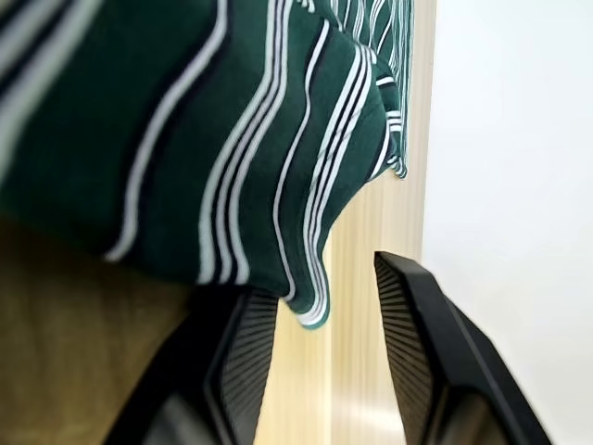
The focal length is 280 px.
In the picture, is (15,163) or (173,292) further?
(173,292)

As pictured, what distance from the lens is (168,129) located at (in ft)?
0.232

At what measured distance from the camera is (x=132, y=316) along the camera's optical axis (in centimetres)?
7.3

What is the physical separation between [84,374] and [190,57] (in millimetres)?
82

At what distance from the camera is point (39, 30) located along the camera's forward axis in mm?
51

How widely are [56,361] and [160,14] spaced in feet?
0.271

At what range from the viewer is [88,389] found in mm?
69

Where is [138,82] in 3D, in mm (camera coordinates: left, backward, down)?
(37, -64, -36)

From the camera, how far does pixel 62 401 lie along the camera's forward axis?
0.215ft

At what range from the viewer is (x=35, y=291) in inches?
2.36

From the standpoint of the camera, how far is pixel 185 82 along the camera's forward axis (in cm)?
7.1

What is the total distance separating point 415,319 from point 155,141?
0.075 metres

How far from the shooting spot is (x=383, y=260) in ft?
0.266

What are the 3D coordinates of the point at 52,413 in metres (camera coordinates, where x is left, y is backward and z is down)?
(0.058, -0.064, 0.040)

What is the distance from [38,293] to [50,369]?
0.059ft

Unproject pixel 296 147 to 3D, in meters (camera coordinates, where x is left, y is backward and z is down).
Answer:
(0.001, -0.092, -0.031)

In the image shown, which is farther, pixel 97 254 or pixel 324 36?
pixel 324 36

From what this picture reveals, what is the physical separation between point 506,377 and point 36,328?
98 millimetres

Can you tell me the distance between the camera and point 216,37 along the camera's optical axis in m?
0.074

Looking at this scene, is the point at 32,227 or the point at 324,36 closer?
the point at 32,227
